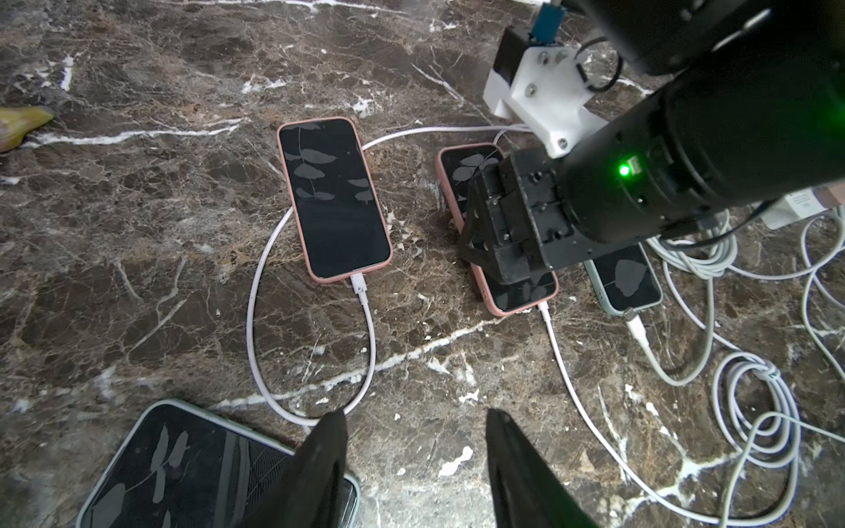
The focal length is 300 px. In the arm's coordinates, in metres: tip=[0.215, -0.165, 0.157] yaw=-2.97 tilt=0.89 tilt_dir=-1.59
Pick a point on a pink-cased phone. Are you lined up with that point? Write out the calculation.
Pink-cased phone: pixel (494, 309)
Going straight down, the gripper lands at: (371, 404)
Offset right in the image ≈ 0.103 m
Offset up in the image ≈ 0.071 m
Image right, in the arm's axes = (cos(yaw), sin(yaw)) = (cos(-2.97), sin(-2.97)) = (-0.985, -0.171)
Image up, in the arm's axes = (-sin(yaw), cos(yaw)) = (0.171, -0.985)
Move = offset right × image right + offset up × image up = 0.103 × (-0.985, -0.171) + 0.071 × (0.171, -0.985) = (-0.089, -0.088) m
Goal = tip + move = (0.215, -0.165) + (-0.089, -0.088) = (0.126, -0.253) m
Distance to move = √((-0.089)² + (-0.088)²) = 0.125 m
Lined up (within 0.02 m)? 0.125 ≥ 0.02, so no
